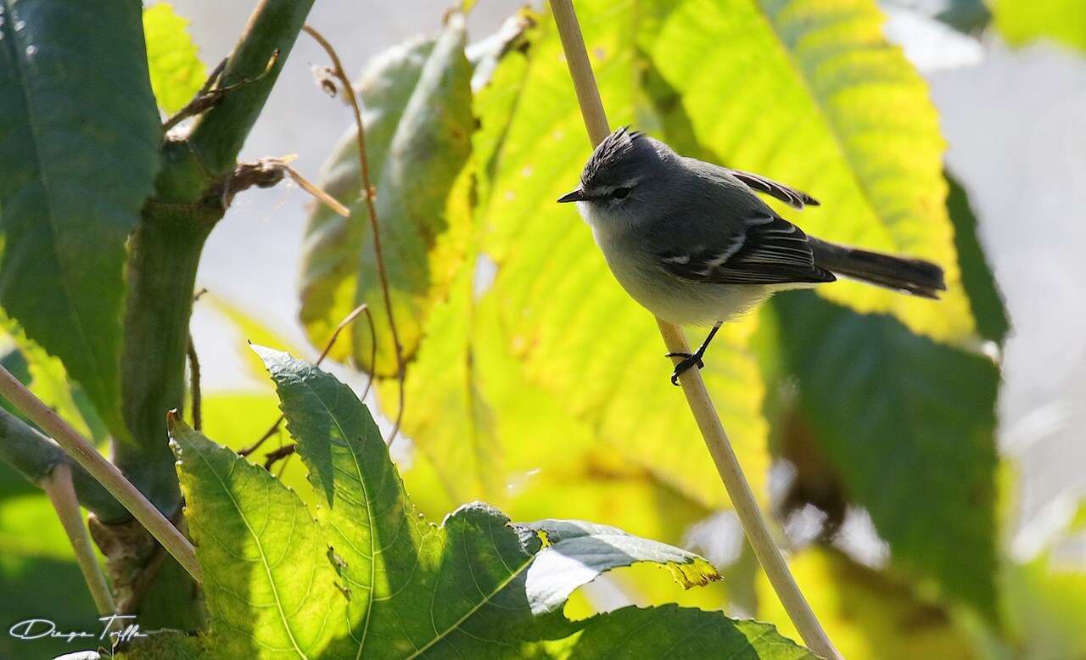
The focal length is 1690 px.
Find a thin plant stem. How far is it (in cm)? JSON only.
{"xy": [373, 217], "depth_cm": 48.2}
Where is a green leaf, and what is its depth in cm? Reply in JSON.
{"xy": [405, 198], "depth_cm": 48.7}
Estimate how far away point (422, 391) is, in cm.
53.3
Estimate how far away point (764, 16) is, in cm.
50.5
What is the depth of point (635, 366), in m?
0.535
